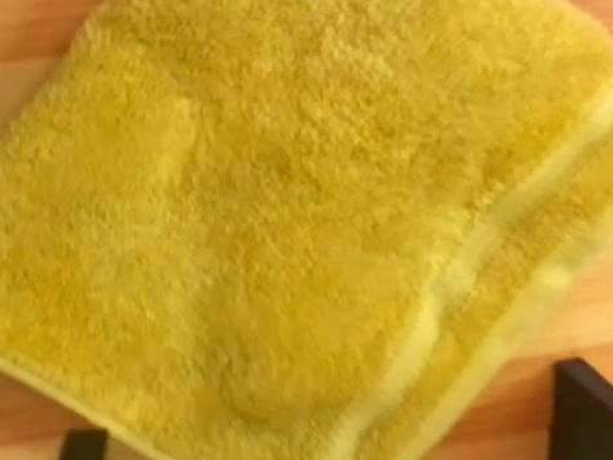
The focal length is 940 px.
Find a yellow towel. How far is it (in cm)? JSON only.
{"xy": [304, 185], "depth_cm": 26.7}
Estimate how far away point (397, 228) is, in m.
0.276
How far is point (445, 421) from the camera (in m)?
0.293
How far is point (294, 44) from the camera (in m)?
0.250
